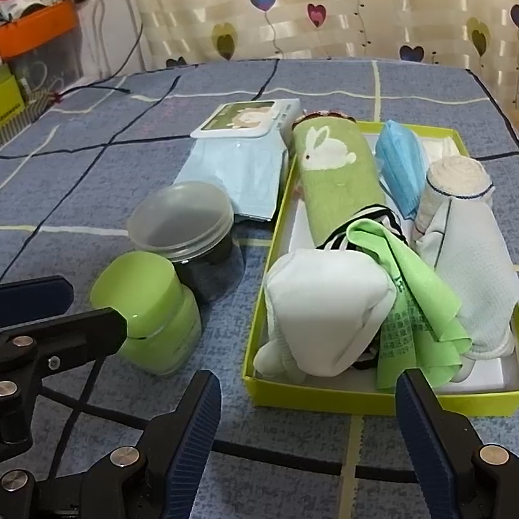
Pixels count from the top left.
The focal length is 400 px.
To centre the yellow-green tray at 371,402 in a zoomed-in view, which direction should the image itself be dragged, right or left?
Left

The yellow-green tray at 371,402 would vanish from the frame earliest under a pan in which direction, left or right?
Left

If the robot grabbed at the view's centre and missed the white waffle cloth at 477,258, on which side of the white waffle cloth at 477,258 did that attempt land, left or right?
Left

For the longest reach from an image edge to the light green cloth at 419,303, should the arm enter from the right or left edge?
Left

